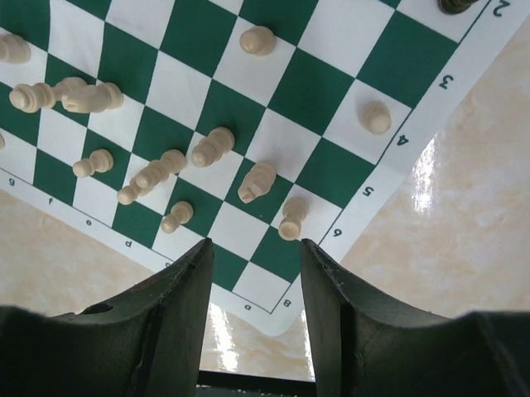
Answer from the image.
Aligning the TCP with the cream-white pawn seen at [180, 214] requires a shift to the left.
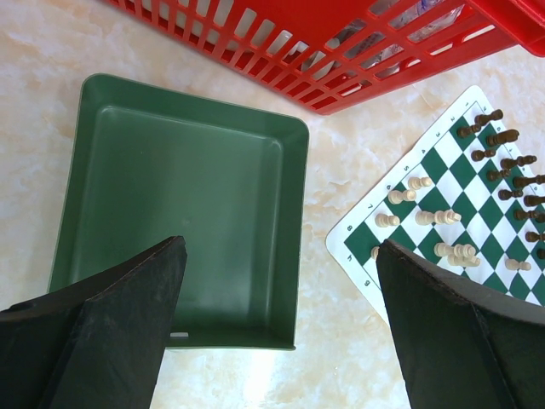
Aligning the TCP with the cream-white pawn seen at [383, 221] requires a shift to the right.
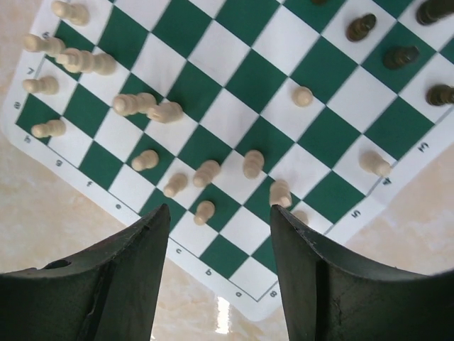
Aligning the TCP with the cream-white pawn seen at [52, 46] requires a shift to the left.
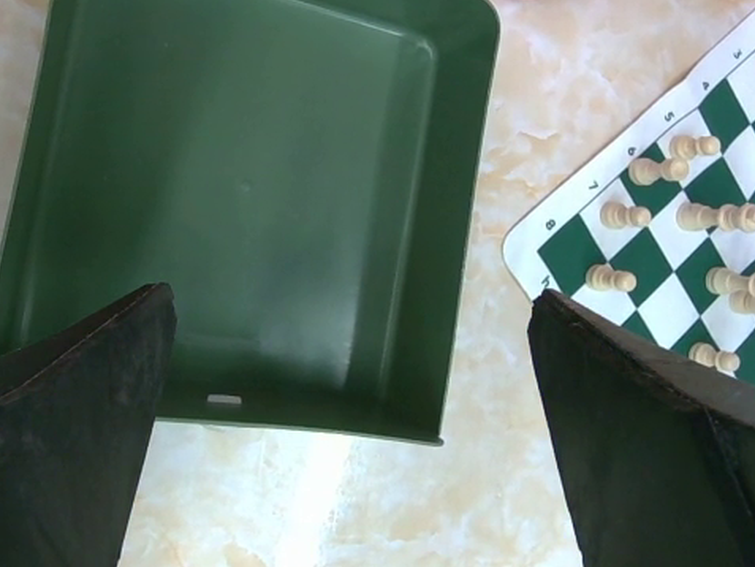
Aligning the TCP with the board seen at [738, 97] requires a shift to the right.
